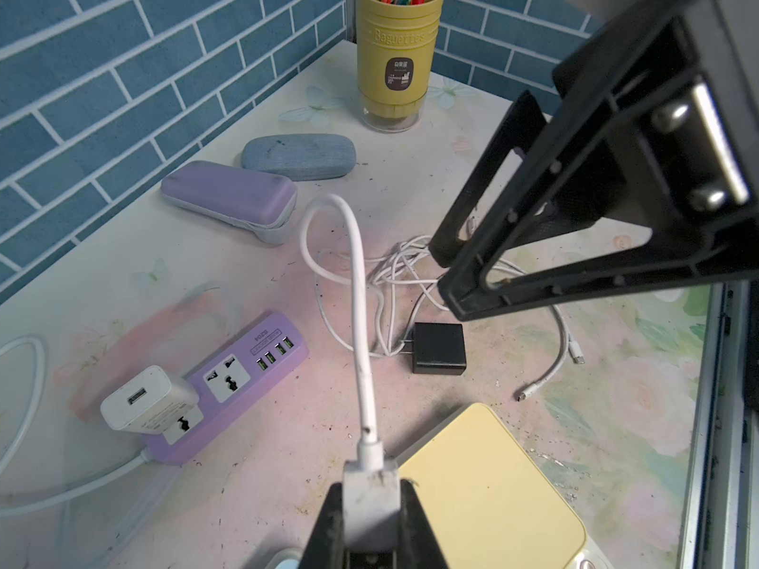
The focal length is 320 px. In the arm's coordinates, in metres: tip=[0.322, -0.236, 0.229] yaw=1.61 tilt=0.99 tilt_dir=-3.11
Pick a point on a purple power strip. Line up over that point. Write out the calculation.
Purple power strip: at (268, 352)
Spot straight below the gripper: (370, 485)
Offset right in the picture ≈ -0.096 m
Offset up in the picture ≈ 0.113 m
Picture right, in the arm's axes = (cos(yaw), sin(yaw)) = (cos(1.61), sin(1.61)) = (-0.039, 0.999)
Picture up, in the arm's axes = (-sin(yaw), cos(yaw)) = (-0.999, -0.039)
Move = offset right * picture right + offset up * picture up = -0.096 * (-0.039, 0.999) + 0.113 * (-0.999, -0.039) = (-0.109, -0.100) m
Goal = tip + move = (0.322, -0.236) + (-0.109, -0.100) = (0.213, -0.336) m
Length of the move = sqrt((-0.109)^2 + (-0.100)^2) = 0.148 m
Lined up to begin with (within 0.02 m)? 0.148 >= 0.02, so no
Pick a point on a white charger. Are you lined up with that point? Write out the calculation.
White charger: at (144, 408)
Spot straight below the gripper: (370, 485)
Offset right in the picture ≈ -0.161 m
Offset up in the picture ≈ 0.051 m
Picture right, in the arm's axes = (cos(yaw), sin(yaw)) = (cos(1.61), sin(1.61)) = (-0.039, 0.999)
Picture up, in the arm's axes = (-sin(yaw), cos(yaw)) = (-0.999, -0.039)
Move = offset right * picture right + offset up * picture up = -0.161 * (-0.039, 0.999) + 0.051 * (-0.999, -0.039) = (-0.045, -0.163) m
Goal = tip + move = (0.322, -0.236) + (-0.045, -0.163) = (0.277, -0.399) m
Length of the move = sqrt((-0.045)^2 + (-0.163)^2) = 0.169 m
Lined up (within 0.02 m)? 0.169 >= 0.02, so no
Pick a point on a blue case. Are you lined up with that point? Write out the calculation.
Blue case: at (300, 157)
Spot straight below the gripper: (370, 485)
Offset right in the picture ≈ -0.093 m
Offset up in the picture ≈ 0.376 m
Picture right, in the arm's axes = (cos(yaw), sin(yaw)) = (cos(1.61), sin(1.61)) = (-0.039, 0.999)
Picture up, in the arm's axes = (-sin(yaw), cos(yaw)) = (-0.999, -0.039)
Move = offset right * picture right + offset up * picture up = -0.093 * (-0.039, 0.999) + 0.376 * (-0.999, -0.039) = (-0.372, -0.108) m
Goal = tip + move = (0.322, -0.236) + (-0.372, -0.108) = (-0.050, -0.344) m
Length of the move = sqrt((-0.372)^2 + (-0.108)^2) = 0.387 m
Lined up (within 0.02 m)? 0.387 >= 0.02, so no
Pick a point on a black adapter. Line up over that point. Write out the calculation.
Black adapter: at (439, 346)
Spot straight below the gripper: (370, 485)
Offset right in the picture ≈ 0.073 m
Offset up in the picture ≈ 0.121 m
Picture right, in the arm's axes = (cos(yaw), sin(yaw)) = (cos(1.61), sin(1.61)) = (-0.039, 0.999)
Picture up, in the arm's axes = (-sin(yaw), cos(yaw)) = (-0.999, -0.039)
Move = offset right * picture right + offset up * picture up = 0.073 * (-0.039, 0.999) + 0.121 * (-0.999, -0.039) = (-0.124, 0.068) m
Goal = tip + move = (0.322, -0.236) + (-0.124, 0.068) = (0.198, -0.168) m
Length of the move = sqrt((-0.124)^2 + 0.068^2) = 0.141 m
Lined up to begin with (within 0.02 m)? 0.141 >= 0.02, so no
